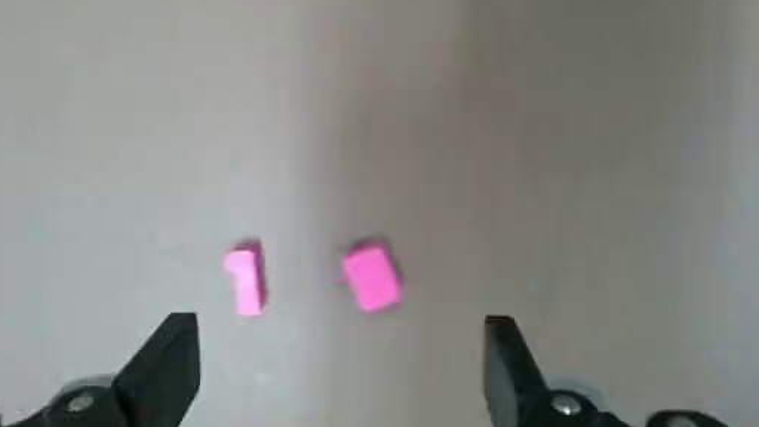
The longest visible dimension of the pink block at 366,266 is 3.6 centimetres.
